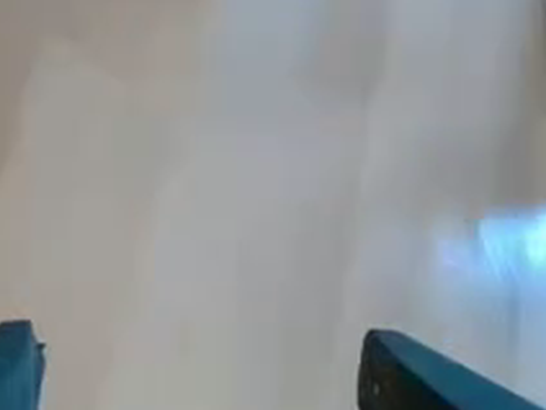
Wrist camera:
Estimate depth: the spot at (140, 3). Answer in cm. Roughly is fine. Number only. 24
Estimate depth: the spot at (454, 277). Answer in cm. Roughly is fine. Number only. 38
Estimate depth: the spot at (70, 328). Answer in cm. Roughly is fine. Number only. 20
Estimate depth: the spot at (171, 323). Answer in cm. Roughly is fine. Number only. 23
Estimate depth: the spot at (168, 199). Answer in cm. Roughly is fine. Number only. 24
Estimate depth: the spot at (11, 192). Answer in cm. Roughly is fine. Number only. 19
